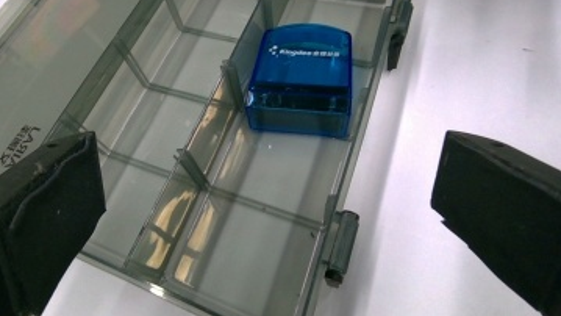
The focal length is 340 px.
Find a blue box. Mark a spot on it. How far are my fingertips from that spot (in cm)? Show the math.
Where the fingertips would meet: at (274, 148), depth ≈ 11.2 cm
Blue box: at (300, 85), depth ≈ 16.6 cm
Forward = object depth - fingertip depth = 16.6 - 11.2 = 5.4 cm
Right of the fingertips ≈ 1.8 cm
Down from the fingertips ≈ -3.0 cm
Total distance = sqrt(forward^2 + right^2 + down^2) = sqrt(5.4^2 + 1.8^2 + (-3.0)^2) = 6.4 cm
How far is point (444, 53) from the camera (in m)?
0.19
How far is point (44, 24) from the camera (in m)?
0.26
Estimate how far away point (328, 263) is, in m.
0.12
